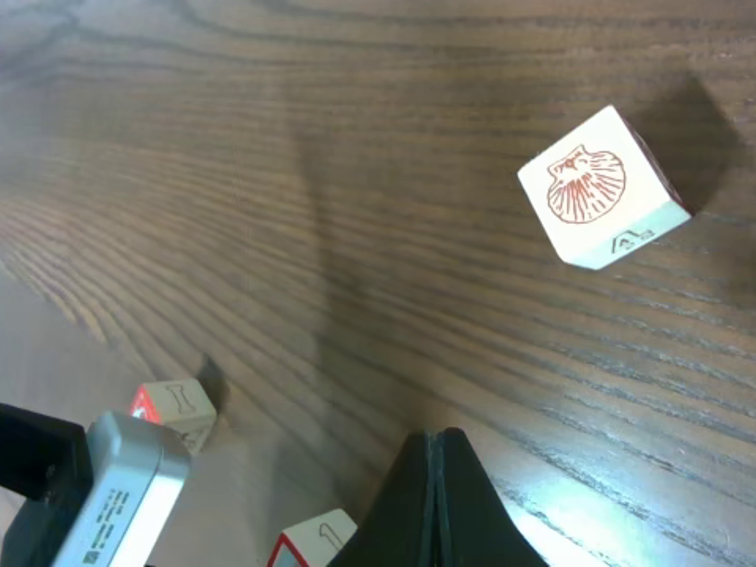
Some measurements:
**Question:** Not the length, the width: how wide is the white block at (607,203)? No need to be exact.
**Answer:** 3 cm.

